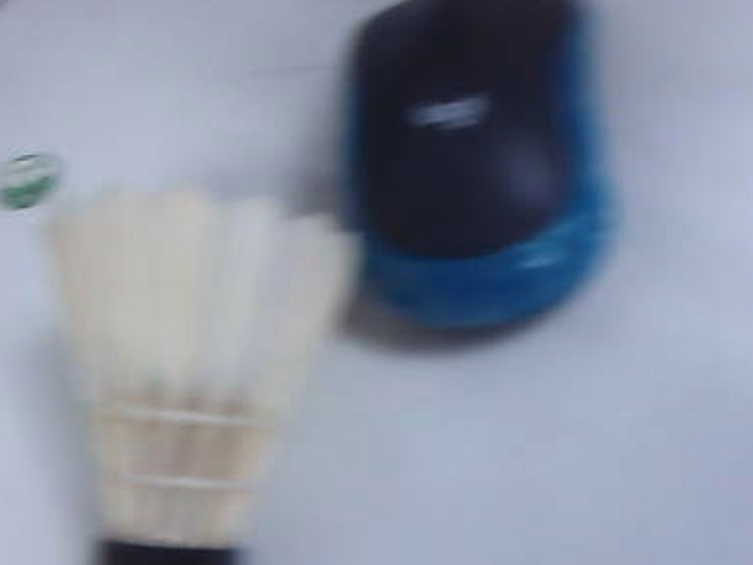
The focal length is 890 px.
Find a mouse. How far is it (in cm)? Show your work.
Location: (475, 181)
Opposite edges: (346, 163), (601, 135)
Size in the image = √((601 − 346)² + (163 − 135)²) = 257 px
Physical size ≈ 5.2 cm
Depth = focal length × physical size / size in the image = 890 × 5.2 / 257 = 18.0 cm
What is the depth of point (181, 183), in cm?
23.3
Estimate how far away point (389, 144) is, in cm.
17.8
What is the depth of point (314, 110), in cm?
23.4
